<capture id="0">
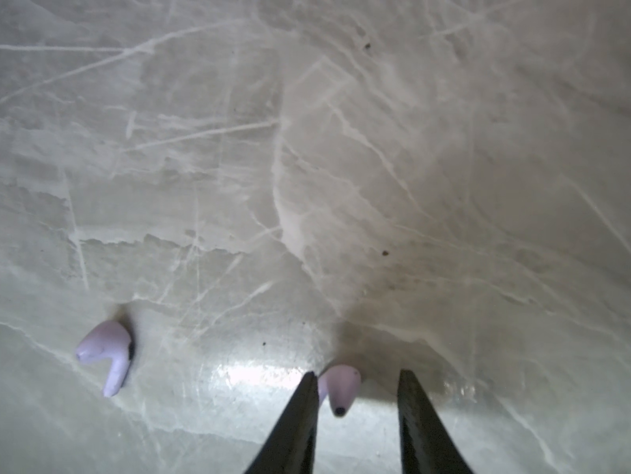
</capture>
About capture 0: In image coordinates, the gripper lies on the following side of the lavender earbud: right.
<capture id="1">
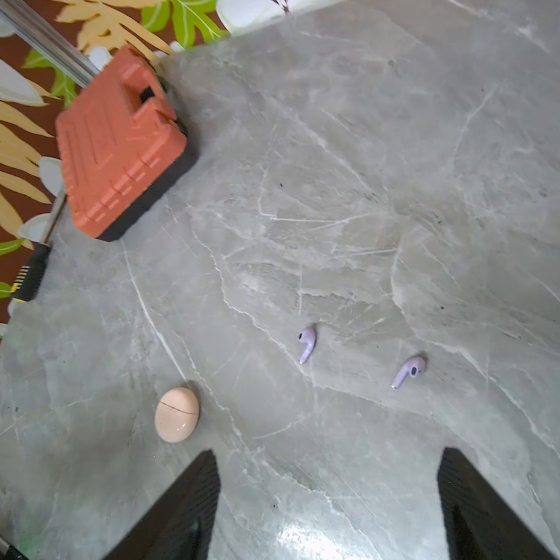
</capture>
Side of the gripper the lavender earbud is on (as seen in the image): right
